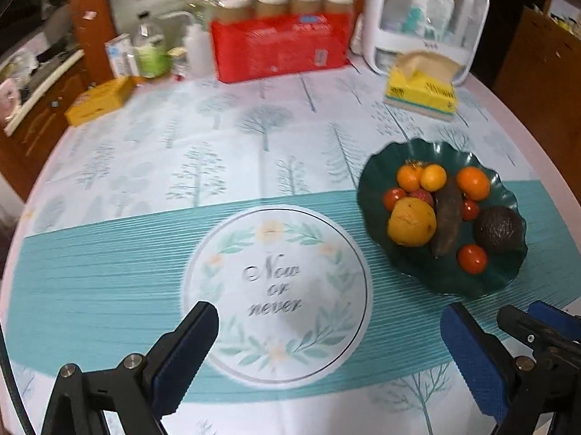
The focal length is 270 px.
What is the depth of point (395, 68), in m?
0.447
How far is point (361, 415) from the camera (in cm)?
20.4
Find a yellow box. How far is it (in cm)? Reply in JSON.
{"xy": [421, 90], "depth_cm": 41.4}
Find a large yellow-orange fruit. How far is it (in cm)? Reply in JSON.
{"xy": [412, 221], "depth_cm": 26.1}
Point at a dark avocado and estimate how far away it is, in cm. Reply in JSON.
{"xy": [498, 229], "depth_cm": 26.2}
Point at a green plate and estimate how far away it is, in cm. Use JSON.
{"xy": [441, 275], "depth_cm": 27.2}
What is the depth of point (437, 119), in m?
0.450
